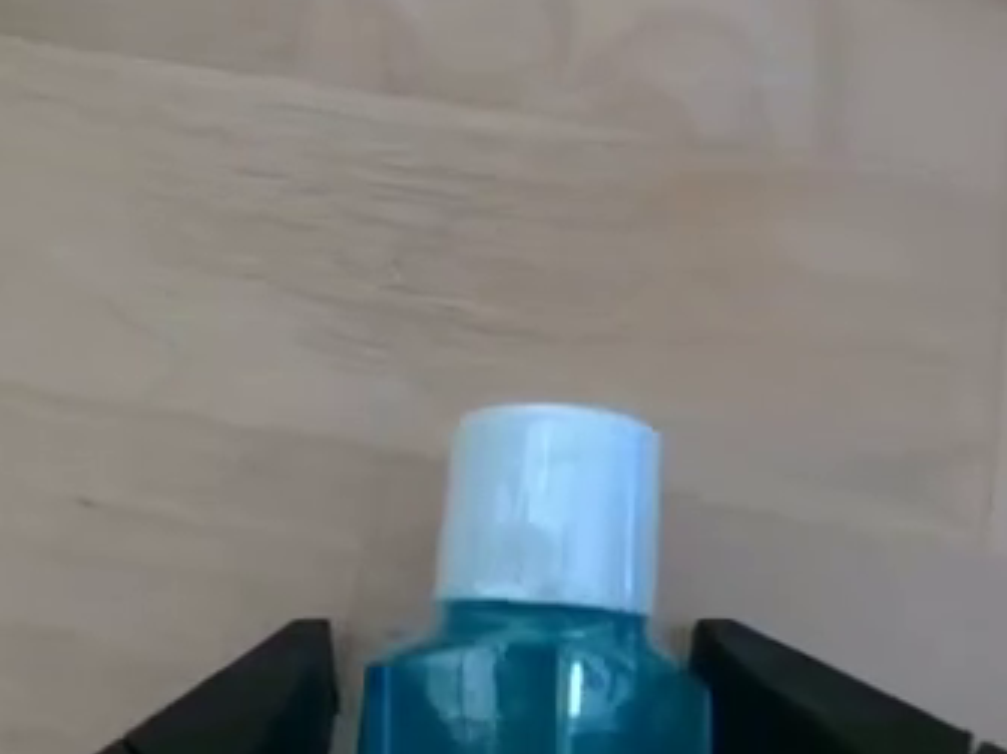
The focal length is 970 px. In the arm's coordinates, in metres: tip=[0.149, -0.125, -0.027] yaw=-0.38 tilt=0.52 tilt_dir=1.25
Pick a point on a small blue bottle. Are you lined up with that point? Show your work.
Small blue bottle: pixel (524, 695)
Spot straight below the gripper: (511, 654)
Offset right in the picture ≈ -0.001 m
Offset up in the picture ≈ -0.004 m
Picture right, in the arm's axes = (cos(yaw), sin(yaw)) = (cos(-0.38), sin(-0.38)) = (0.929, -0.371)
Picture up, in the arm's axes = (-sin(yaw), cos(yaw)) = (0.371, 0.929)
Move = offset right · picture right + offset up · picture up = -0.001 · (0.929, -0.371) + (-0.004) · (0.371, 0.929) = (-0.002, -0.003) m
Goal = tip + move = (0.149, -0.125) + (-0.002, -0.003) = (0.147, -0.128) m
Distance to move = √((-0.002)² + (-0.003)²) = 0.004 m
Lined up (within 0.02 m)? 0.004 < 0.02, so yes
